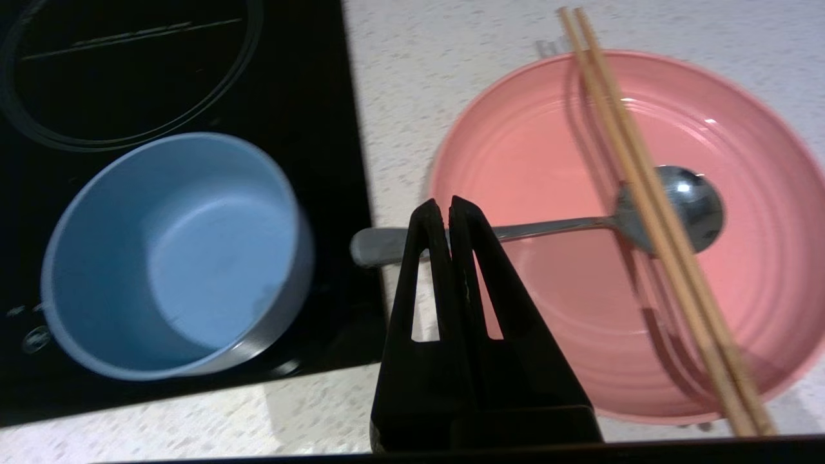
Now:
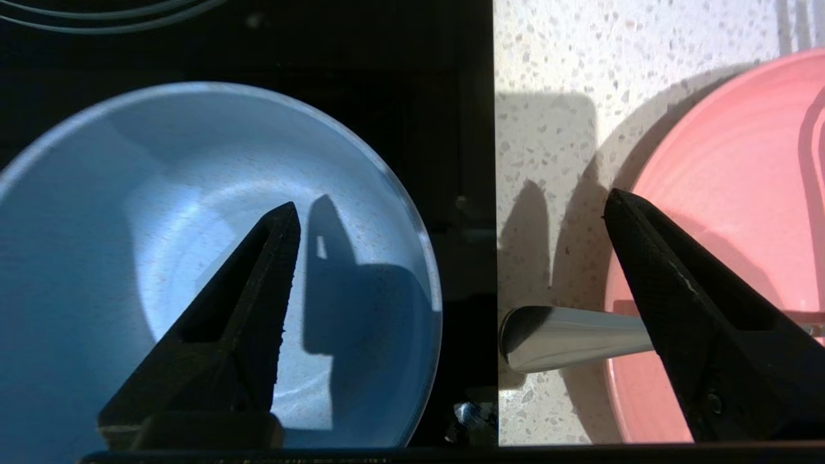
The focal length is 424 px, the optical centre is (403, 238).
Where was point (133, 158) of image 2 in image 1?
[142, 190]
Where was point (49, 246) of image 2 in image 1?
[96, 241]
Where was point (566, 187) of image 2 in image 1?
[417, 175]
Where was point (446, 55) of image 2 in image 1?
[330, 116]
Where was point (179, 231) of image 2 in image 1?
[173, 240]
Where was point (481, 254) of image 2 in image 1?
[363, 224]
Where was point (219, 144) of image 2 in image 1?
[191, 180]
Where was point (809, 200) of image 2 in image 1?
[577, 150]
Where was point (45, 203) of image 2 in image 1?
[95, 215]
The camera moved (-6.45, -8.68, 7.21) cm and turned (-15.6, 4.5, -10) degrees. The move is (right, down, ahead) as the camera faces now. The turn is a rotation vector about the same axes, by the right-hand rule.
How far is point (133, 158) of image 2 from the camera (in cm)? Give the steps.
Same point in image 1: (142, 190)
Lens distortion: small
Corrected for the turn = (142, 190) rotated by (15.6, -4.5, 10) degrees = (92, 4)
Parallax in y = 4 - 158 = -154 px
Pixels from centre = 4 - 238 = -234 px
Depth = (focal length × move down - pixels from centre × move ahead) / parallax = (424 × (-8.68) - (-234) × 7.21) / (-154) = (-3680.32 - (-1687.14)) / (-154) = -1993.18 / (-154) = 12.9 cm
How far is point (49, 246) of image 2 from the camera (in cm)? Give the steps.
Same point in image 1: (96, 241)
Lens distortion: small
Corrected for the turn = (96, 241) rotated by (15.6, -4.5, 10) degrees = (38, 55)
Parallax in y = 55 - 246 = -191 px
Pixels from centre = 55 - 238 = -183 px
Depth = (focal length × move down - pixels from centre × move ahead) / parallax = (424 × (-8.68) - (-183) × 7.21) / (-191) = (-3680.32 - (-1319.43)) / (-191) = -2360.89 / (-191) = 12.4 cm
